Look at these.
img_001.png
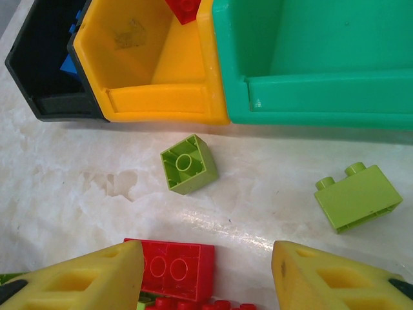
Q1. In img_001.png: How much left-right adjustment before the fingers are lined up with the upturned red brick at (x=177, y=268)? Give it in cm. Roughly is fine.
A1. 2 left

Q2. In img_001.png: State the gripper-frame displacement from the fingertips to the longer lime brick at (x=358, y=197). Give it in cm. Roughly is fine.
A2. 7 right, 1 up, 3 forward

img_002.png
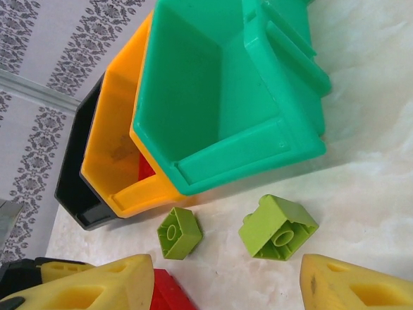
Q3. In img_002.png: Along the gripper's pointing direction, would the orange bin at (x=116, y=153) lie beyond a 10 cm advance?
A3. Yes.

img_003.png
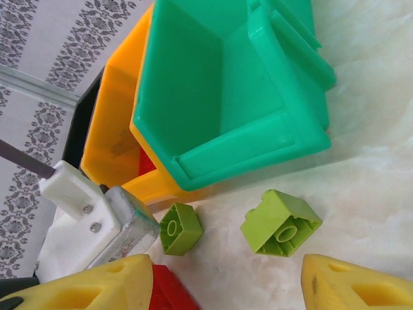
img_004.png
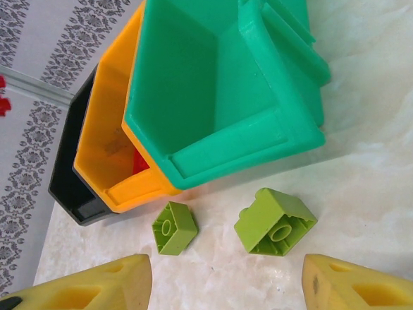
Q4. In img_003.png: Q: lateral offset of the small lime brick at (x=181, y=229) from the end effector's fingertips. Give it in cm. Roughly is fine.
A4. 4 left

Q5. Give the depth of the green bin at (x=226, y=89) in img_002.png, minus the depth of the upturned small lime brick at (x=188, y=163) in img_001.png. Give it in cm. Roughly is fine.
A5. 8

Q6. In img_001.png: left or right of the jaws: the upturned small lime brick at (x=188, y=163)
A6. left

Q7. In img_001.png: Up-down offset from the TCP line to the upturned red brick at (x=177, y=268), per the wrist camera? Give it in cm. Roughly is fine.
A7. 6 down

